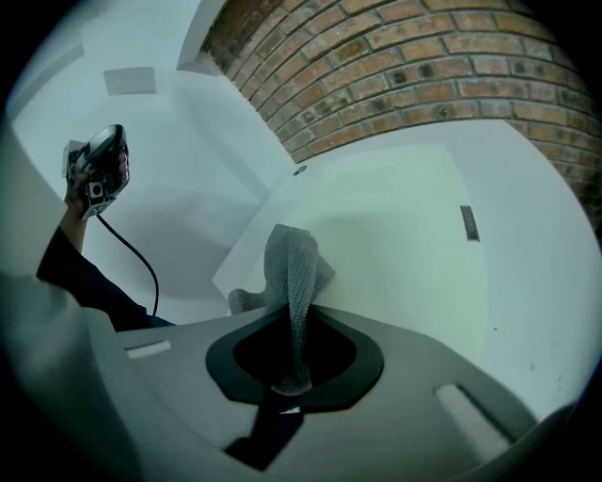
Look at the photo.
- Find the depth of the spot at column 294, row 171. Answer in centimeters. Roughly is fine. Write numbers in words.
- fifty-eight centimetres
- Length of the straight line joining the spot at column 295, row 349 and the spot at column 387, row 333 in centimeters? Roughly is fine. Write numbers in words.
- seven centimetres
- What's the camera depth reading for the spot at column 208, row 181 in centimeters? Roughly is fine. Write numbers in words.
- forty-three centimetres
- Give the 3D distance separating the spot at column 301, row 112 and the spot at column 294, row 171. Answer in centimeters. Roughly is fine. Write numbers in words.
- twenty-four centimetres
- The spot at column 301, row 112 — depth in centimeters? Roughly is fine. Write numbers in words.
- forty-two centimetres
